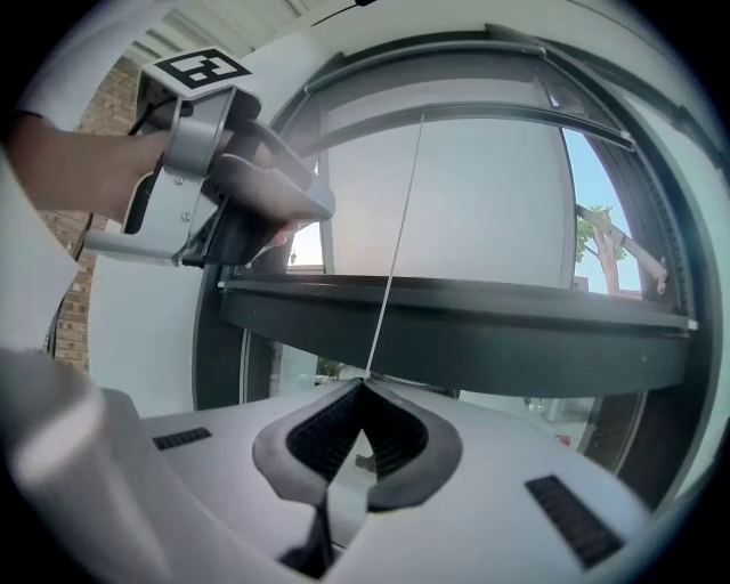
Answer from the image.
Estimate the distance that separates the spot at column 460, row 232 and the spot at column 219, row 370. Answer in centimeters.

Just about 73.3 centimeters.

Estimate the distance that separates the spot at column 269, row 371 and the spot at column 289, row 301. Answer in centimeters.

Just about 36.6 centimeters.

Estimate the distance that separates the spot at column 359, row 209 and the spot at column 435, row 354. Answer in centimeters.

Just about 52.3 centimeters.

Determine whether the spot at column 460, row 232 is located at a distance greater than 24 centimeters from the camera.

Yes

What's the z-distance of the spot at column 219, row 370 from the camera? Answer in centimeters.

The camera is 33.2 centimeters from the spot at column 219, row 370.

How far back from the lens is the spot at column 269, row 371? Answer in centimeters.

Maybe 45.7 centimeters.

